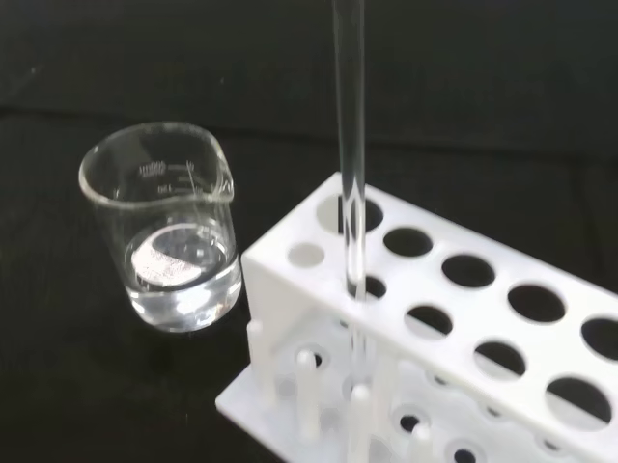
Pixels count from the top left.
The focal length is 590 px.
The camera sees the spot at pixel (80, 435) at a depth of 290 mm.
The camera depth at the rack located at (319, 300) is 235 mm.
From the viewpoint of this photo, the rod located at (350, 144) is 185 mm away.
